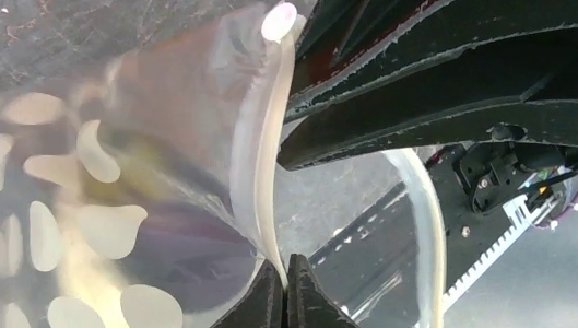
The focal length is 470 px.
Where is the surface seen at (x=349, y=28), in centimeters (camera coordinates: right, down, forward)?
(1.8, -4.1, 14.8)

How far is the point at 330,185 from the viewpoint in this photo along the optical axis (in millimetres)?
434

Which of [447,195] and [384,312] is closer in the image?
[384,312]

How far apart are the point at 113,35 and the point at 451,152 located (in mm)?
341

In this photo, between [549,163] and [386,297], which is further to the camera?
[549,163]

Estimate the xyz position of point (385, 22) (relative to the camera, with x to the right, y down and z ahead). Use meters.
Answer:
(0.029, -0.043, 0.147)

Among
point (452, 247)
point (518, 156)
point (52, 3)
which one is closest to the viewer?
point (52, 3)

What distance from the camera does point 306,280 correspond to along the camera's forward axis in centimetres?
11.5

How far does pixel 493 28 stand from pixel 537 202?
19.29 inches

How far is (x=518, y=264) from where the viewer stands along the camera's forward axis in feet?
1.695

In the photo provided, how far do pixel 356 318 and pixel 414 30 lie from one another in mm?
349

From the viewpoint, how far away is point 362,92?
0.145 m

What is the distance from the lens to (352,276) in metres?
0.430

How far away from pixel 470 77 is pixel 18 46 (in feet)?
1.070

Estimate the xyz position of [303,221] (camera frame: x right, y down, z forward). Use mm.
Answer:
(13, 52, 418)

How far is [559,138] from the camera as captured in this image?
0.438 feet

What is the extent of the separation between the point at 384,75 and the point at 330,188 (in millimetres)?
300

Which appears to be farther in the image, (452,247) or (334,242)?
(452,247)

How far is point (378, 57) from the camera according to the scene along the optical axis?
134 mm

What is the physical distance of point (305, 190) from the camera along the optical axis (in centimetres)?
42.2

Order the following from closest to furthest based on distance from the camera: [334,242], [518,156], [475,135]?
[475,135] < [334,242] < [518,156]

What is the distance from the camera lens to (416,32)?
12.5cm

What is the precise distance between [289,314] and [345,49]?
86 millimetres
